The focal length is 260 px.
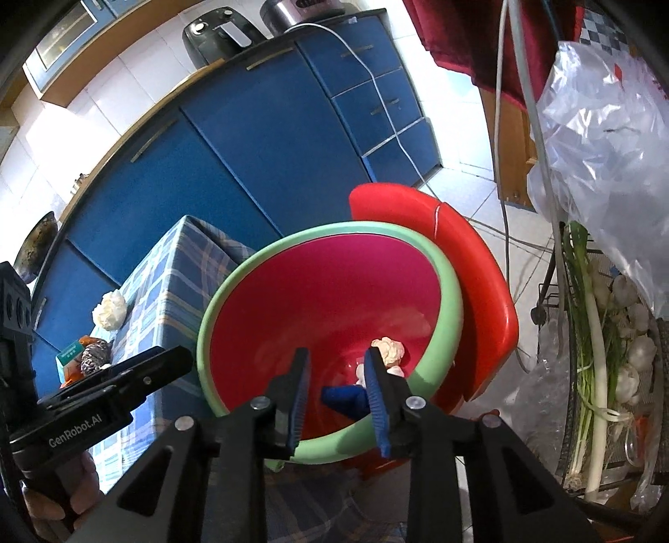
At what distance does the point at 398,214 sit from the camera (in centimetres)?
26.8

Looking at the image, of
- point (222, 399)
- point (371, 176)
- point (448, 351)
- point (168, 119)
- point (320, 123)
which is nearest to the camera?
point (448, 351)

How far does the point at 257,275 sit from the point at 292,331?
0.09 m

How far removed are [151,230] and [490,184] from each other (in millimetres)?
1193

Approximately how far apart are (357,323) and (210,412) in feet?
0.81

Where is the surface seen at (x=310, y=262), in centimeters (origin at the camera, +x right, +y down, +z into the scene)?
(-3.1, -3.4, 31.8)

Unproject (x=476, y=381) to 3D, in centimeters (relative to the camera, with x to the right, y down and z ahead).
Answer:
(12.4, 8.1, 19.0)

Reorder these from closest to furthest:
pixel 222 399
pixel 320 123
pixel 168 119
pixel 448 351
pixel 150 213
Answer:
1. pixel 448 351
2. pixel 222 399
3. pixel 168 119
4. pixel 150 213
5. pixel 320 123

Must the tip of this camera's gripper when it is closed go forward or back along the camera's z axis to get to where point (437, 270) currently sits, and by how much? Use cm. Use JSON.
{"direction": "forward", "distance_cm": 5.3}

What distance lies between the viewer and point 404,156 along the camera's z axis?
0.89 m

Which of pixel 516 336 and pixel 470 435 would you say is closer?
pixel 470 435

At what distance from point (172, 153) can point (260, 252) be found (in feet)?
1.58

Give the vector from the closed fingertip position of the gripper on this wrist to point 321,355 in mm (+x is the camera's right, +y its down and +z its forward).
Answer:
(-23, 66, 261)

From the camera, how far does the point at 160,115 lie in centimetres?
41.3

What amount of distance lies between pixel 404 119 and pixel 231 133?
0.65 metres

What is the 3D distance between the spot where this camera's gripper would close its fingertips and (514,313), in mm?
126

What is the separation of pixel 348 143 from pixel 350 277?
2.073 feet

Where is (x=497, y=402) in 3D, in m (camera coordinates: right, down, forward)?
(0.360, 0.252, 0.447)

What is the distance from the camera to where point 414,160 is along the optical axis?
0.92 metres

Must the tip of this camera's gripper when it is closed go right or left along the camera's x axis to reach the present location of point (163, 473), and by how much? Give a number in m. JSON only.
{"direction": "left", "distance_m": 0.049}

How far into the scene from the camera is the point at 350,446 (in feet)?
0.41

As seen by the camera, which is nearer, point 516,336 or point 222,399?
point 516,336

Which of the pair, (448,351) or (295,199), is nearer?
(448,351)

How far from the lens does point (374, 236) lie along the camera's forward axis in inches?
10.54

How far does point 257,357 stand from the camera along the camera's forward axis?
293 mm

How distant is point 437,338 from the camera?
0.14 metres

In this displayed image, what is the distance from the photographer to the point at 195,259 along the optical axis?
341 millimetres
